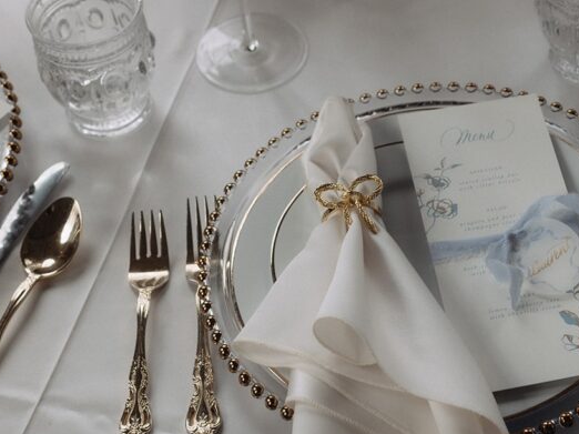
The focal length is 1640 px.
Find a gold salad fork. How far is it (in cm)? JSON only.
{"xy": [202, 369], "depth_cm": 106.2}
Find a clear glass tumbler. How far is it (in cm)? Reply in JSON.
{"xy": [94, 50], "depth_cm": 114.6}
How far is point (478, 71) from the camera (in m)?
1.254
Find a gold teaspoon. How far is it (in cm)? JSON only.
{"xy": [39, 266], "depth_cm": 111.7}
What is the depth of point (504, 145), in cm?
112.9
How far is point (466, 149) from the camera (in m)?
1.128
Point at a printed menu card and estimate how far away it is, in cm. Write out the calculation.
Pixel: (507, 241)
Edge pixels: (457, 107), (559, 377)
Size in pixels = sqrt((559 - 457)^2 + (377 - 107)^2) = 289 px
Real size ≈ 18.9 cm
Distance = focal length * real size / size in pixels = 1640 * 18.9 / 289 = 107.3 cm
